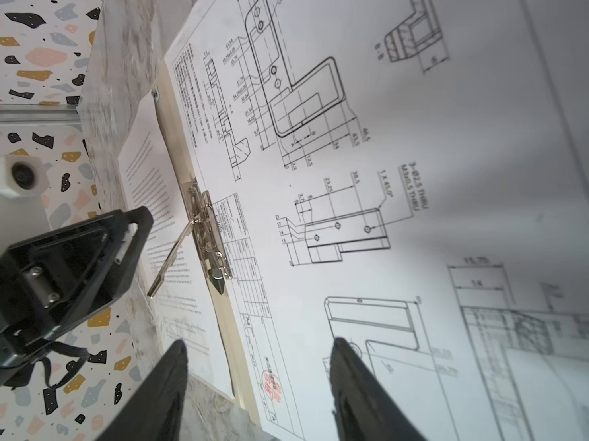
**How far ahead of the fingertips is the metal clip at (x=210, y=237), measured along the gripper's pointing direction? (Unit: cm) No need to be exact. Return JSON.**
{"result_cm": 13}

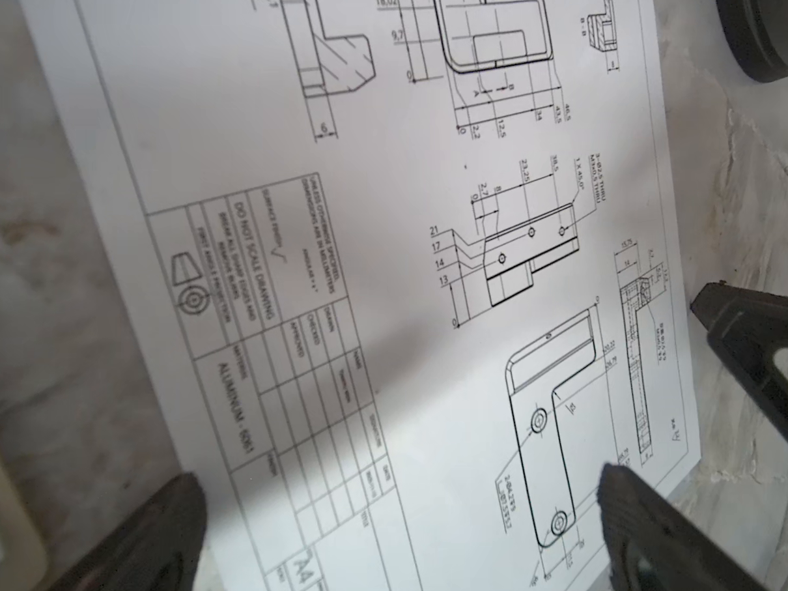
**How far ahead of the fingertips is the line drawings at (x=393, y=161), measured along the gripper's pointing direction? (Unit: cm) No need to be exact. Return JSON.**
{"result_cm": 6}

